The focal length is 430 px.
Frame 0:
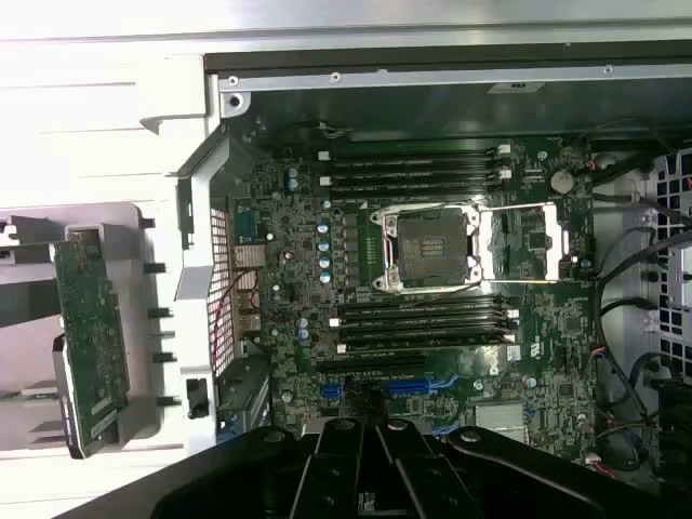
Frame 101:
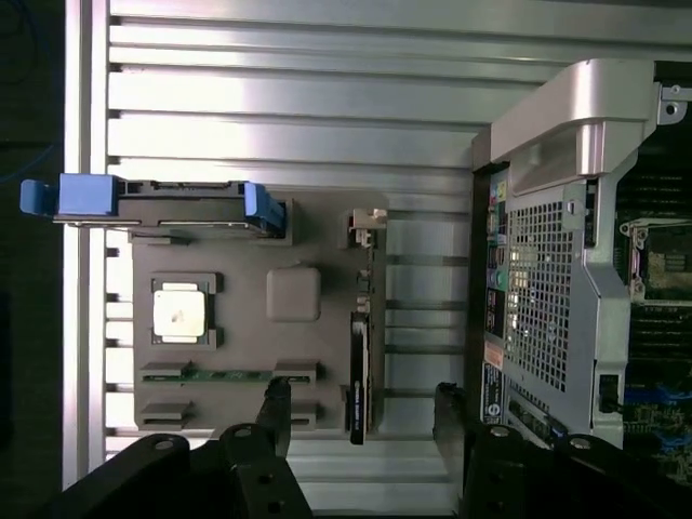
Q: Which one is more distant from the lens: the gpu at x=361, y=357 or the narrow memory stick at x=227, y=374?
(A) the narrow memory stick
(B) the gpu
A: (A)
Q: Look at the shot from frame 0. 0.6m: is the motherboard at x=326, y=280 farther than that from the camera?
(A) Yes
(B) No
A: (B)
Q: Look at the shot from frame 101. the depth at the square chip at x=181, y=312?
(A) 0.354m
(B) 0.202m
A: (A)
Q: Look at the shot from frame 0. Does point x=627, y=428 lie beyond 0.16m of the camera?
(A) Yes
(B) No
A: (A)
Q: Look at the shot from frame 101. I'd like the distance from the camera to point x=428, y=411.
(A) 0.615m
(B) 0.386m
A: (B)
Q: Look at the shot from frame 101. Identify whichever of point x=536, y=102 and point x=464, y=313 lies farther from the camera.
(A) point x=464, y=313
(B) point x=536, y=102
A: (A)
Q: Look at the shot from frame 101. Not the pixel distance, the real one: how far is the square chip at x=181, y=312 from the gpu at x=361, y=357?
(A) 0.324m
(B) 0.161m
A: (B)
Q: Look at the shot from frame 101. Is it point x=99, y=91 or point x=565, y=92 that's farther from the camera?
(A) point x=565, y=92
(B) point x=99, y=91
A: (B)
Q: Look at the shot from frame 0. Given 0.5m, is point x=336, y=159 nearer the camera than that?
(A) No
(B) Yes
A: (B)
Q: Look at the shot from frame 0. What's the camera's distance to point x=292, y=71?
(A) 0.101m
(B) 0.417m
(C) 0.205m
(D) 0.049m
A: (C)
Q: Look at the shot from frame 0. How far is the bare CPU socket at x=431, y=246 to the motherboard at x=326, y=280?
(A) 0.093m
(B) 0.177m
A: (A)
